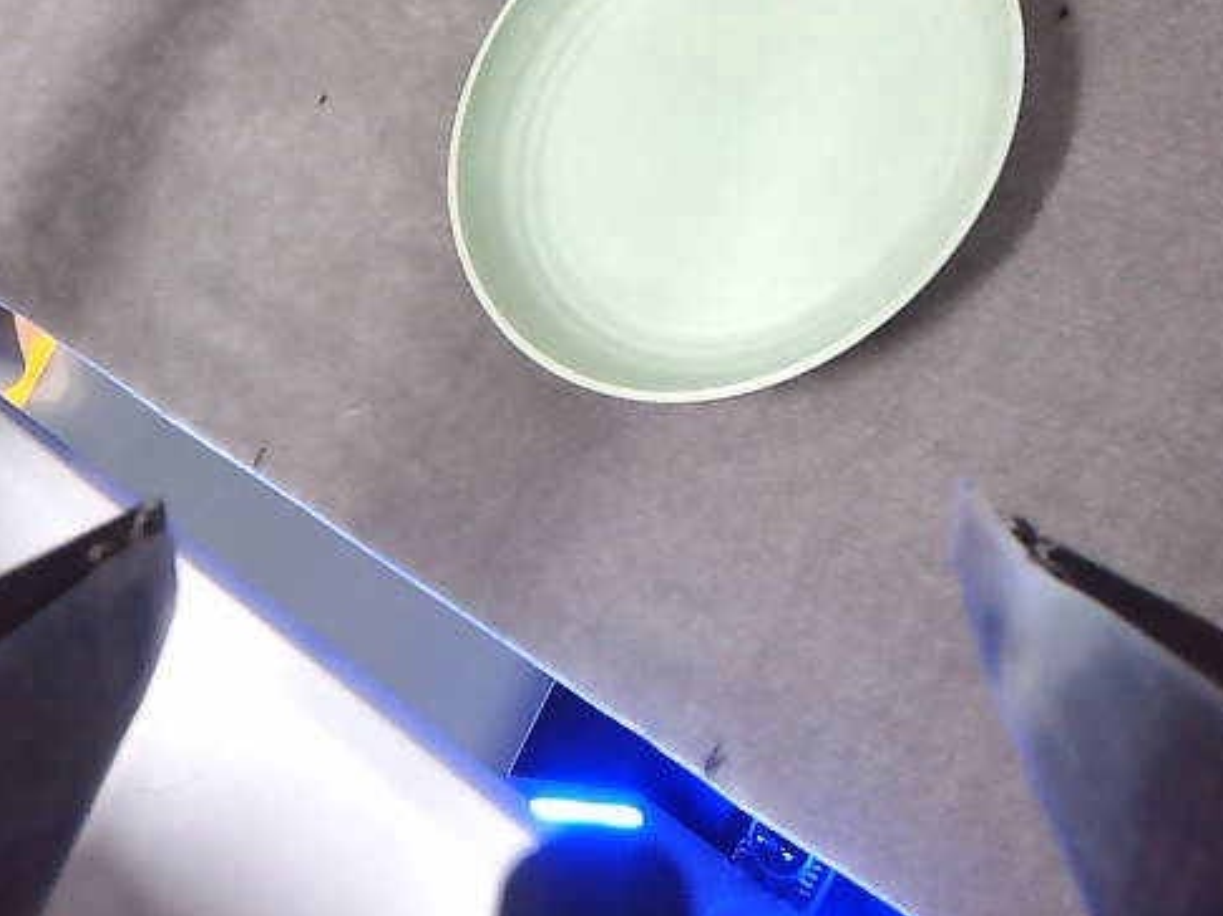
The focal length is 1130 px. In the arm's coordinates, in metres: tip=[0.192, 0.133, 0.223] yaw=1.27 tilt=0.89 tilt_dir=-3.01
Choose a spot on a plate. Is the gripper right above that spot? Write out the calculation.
Plate: at (738, 109)
Where the gripper would land: (920, 695)
Offset right in the image ~ -0.037 m
Offset up in the image ~ 0.189 m
Image right, in the arm's axes = (cos(yaw), sin(yaw)) = (cos(1.27), sin(1.27)) = (0.296, 0.955)
Image up, in the arm's axes = (-sin(yaw), cos(yaw)) = (-0.955, 0.296)
Move = offset right * image right + offset up * image up = -0.037 * (0.296, 0.955) + 0.189 * (-0.955, 0.296) = (-0.191, 0.021) m
New position = tip + move = (0.192, 0.133) + (-0.191, 0.021) = (0.001, 0.154) m
Length of the move = sqrt((-0.191)**2 + 0.021**2) = 0.192 m
Lined up (within 0.02 m)? 0.192 >= 0.02, so no
